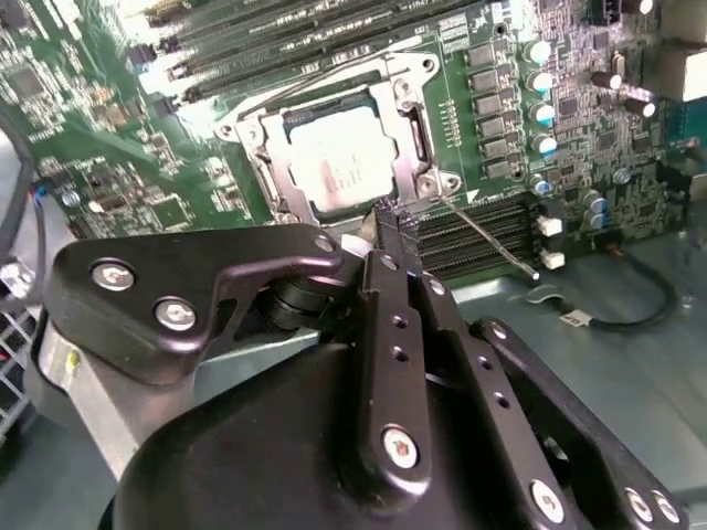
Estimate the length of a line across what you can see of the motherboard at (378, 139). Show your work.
Real size ≈ 30.9 cm
Edge pixels: (29, 139), (698, 139)
Apparent size = 698 − 29 = 669 px
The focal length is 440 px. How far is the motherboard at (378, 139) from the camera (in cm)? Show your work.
Depth = focal length × real size ÷ apparent size = 440 × 30.9 ÷ 669 = 20.3 cm
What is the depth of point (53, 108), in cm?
19.4
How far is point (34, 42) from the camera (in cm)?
18.0
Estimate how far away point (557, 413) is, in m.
0.095
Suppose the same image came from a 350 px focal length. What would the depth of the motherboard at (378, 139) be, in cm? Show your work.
Depth = focal length × real size ÷ apparent size = 350 × 30.9 ÷ 669 = 16.2 cm
